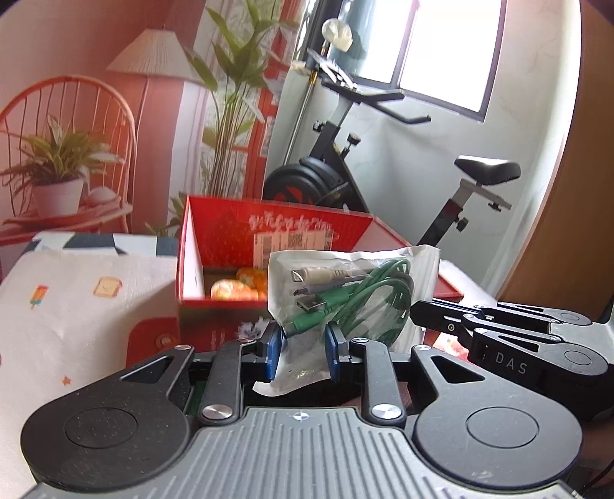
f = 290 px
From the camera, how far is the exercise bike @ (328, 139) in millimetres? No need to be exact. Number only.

1107

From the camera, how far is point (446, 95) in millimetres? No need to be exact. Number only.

1130

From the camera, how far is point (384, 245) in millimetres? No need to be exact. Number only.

438

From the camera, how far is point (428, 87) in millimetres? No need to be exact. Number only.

1173

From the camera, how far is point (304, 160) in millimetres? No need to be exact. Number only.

1196

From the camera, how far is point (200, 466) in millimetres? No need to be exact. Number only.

41

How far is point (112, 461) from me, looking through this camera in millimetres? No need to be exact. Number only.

36

